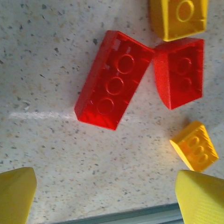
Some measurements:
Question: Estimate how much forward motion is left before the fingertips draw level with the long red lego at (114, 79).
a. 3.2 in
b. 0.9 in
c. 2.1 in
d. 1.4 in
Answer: c

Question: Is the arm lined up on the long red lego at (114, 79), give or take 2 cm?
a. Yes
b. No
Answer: b

